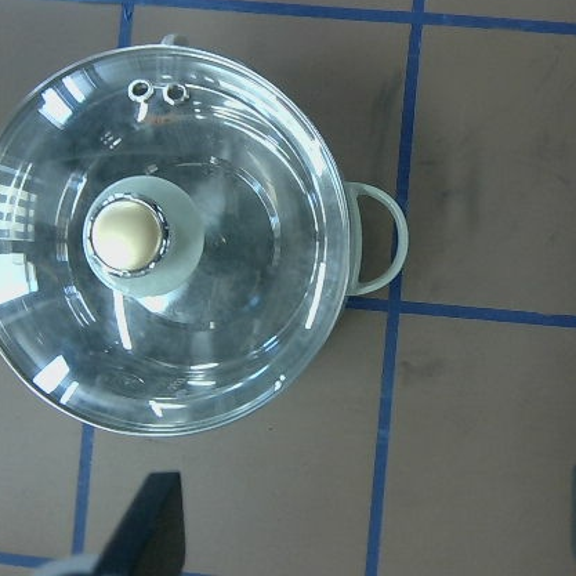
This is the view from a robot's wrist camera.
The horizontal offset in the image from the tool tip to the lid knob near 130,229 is 11.4 cm left.
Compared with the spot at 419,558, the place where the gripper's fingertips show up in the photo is higher.
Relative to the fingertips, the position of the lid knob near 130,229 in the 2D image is higher.
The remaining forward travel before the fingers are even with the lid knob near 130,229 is 17.8 cm.
